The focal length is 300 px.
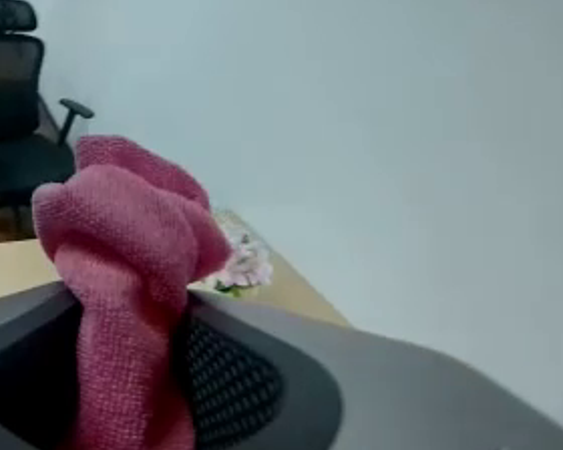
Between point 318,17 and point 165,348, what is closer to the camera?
point 165,348

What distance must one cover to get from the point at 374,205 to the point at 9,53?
1683 mm

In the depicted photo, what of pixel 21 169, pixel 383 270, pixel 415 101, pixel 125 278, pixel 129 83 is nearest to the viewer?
pixel 125 278

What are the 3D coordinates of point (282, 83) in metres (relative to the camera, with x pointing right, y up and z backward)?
(0.027, 0.429, -0.909)

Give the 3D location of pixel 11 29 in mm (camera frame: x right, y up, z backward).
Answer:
(-1222, 910, -823)

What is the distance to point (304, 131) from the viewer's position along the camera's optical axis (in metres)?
0.91

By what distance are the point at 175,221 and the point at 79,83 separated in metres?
2.21

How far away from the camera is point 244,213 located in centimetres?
108.2

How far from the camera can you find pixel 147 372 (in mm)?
84

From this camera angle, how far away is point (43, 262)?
1.723ft

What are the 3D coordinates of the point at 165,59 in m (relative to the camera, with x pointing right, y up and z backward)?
(-0.467, 0.731, -1.142)

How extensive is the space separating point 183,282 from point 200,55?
1196 mm

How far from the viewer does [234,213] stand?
1091 mm

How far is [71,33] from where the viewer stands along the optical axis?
1583 millimetres

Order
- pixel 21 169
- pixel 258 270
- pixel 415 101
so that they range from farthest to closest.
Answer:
pixel 21 169 > pixel 415 101 > pixel 258 270

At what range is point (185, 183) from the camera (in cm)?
10.7

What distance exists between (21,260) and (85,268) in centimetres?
63.5

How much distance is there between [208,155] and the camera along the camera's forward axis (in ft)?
3.70

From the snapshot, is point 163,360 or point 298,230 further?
point 298,230

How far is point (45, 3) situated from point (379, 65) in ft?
10.89

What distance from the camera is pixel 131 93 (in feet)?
4.30

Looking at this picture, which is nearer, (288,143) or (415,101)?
(415,101)

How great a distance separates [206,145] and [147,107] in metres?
0.43
